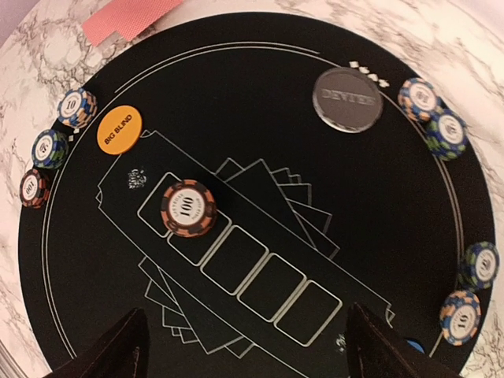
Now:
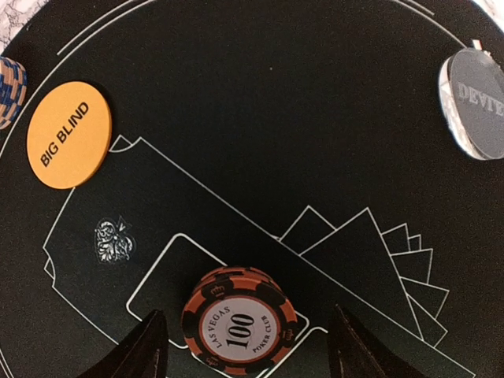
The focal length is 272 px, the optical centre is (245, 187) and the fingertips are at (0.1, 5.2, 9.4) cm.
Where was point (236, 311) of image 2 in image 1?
[185, 196]
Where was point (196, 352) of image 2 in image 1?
[165, 220]
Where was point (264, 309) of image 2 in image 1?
[198, 194]
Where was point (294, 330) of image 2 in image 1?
[212, 207]
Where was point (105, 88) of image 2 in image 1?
[139, 108]
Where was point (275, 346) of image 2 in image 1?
[202, 215]
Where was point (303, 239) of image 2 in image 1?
[226, 174]
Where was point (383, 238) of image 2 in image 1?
[273, 175]
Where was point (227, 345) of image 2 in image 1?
[180, 215]
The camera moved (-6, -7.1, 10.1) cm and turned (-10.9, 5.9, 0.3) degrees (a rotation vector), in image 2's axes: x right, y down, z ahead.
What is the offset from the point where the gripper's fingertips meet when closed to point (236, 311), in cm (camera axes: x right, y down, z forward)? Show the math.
Same point in image 1: (185, 196)
Lens distortion: small
With the camera's turn undone = (185, 196) rotated by (10.9, -5.9, -0.3) degrees = (154, 144)
Disparity in y = 144 - 311 = -167 px
Pixels from centre = 144 - 187 = -43 px
Depth = (focal length · move down - pixels from centre · move ahead) / disparity = (272 · (-7.1) - (-43) · 10.1) / (-167) = (-1931.2 - (-434.3)) / (-167) = -1496.9 / (-167) = 9.0 cm
Right of the camera ≈ -0.3 cm
Down from the camera ≈ 4.4 cm
Offset = (right, down, depth) - fingertips = (-0.3, 4.4, 9.0) - (0.1, 5.2, 9.4) = (-0.4, -0.8, -0.4) cm
Between the fingers? yes
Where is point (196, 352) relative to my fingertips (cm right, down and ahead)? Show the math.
Same point in image 1: (165, 220)
Lens distortion: too large to triangulate
Depth by eye ≈ 8.4 cm
Right of the camera ≈ -1.8 cm
Down from the camera ≈ 5.9 cm
Offset = (right, down, depth) - fingertips = (-1.8, 5.9, 8.4) - (0.1, 5.2, 9.4) = (-1.9, 0.7, -1.0) cm
Between the fingers? yes
